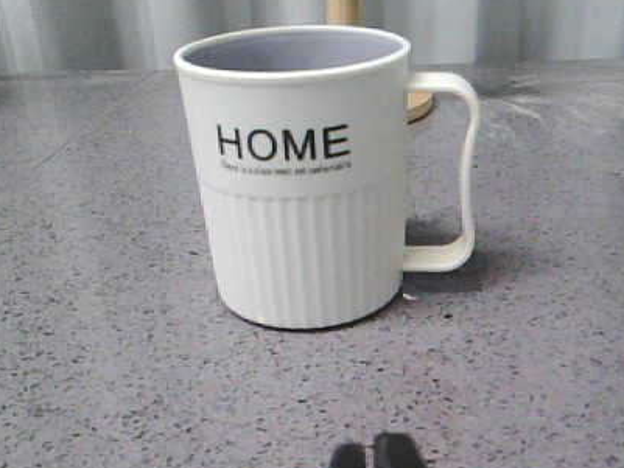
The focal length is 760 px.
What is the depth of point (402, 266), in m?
0.308
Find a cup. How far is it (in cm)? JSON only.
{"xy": [302, 182], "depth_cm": 25.8}
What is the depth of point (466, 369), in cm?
26.5
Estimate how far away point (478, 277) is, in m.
0.324
